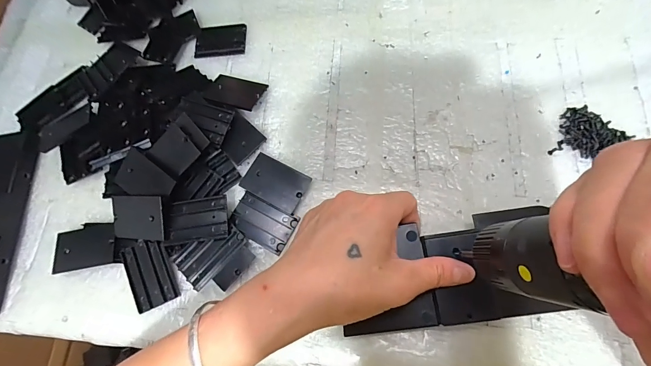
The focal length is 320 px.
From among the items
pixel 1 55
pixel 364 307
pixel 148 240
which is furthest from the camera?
pixel 1 55

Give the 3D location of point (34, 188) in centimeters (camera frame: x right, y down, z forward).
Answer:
(-28.0, 0.5, 31.3)

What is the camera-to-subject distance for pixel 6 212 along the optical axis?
29.3 centimetres

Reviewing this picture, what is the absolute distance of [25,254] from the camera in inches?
11.50

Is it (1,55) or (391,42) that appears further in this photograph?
(1,55)

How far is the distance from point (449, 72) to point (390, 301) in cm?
21.8

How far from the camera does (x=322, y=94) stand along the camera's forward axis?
30.9cm

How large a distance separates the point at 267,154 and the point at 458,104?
0.176 metres

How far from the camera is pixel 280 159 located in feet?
0.963

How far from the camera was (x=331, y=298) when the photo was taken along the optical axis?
17.4 centimetres

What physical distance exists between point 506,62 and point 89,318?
0.425 meters

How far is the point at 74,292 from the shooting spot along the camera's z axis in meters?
0.275

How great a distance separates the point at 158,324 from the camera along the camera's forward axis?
0.260m

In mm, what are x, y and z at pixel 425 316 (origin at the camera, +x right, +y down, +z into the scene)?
(69, 92, 225)

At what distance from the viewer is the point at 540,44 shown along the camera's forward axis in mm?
298

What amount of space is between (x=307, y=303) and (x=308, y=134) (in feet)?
0.539

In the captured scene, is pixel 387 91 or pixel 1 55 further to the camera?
pixel 1 55

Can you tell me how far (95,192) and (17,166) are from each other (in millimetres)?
77

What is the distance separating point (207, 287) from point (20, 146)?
0.765 ft

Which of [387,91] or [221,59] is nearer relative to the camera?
[387,91]

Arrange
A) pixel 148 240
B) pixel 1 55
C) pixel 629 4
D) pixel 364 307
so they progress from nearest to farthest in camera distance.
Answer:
1. pixel 364 307
2. pixel 148 240
3. pixel 629 4
4. pixel 1 55

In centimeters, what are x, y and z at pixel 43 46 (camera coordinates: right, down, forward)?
(-31.9, -15.4, 36.7)

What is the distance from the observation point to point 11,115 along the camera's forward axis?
336 mm
